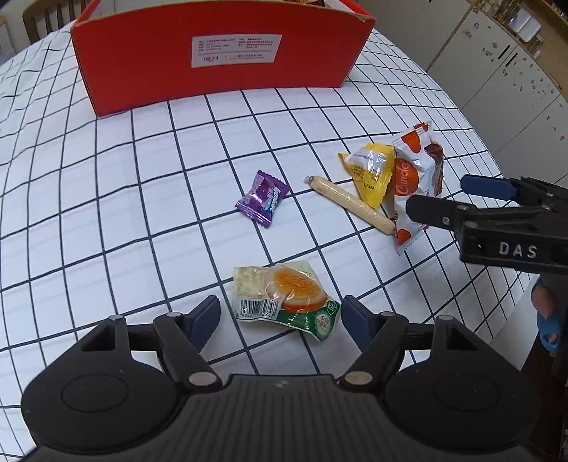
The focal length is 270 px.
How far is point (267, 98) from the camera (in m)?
0.243
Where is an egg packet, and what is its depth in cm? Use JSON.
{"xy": [287, 294], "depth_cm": 13.9}
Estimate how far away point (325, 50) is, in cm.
21.5
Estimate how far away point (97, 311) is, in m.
0.142
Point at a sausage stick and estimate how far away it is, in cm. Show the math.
Position in the image: (326, 188)
Edge pixels: (307, 176), (395, 230)
Span in the image = √((395 - 307)² + (230 - 176)²) = 103 px
Real span ≈ 8.5 cm
Depth = focal length · real span / span in the image = 270 · 8.5 / 103 = 22.3 cm
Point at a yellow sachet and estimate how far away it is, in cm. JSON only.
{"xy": [369, 167], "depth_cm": 20.1}
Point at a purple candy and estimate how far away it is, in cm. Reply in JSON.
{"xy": [267, 191], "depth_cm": 19.2}
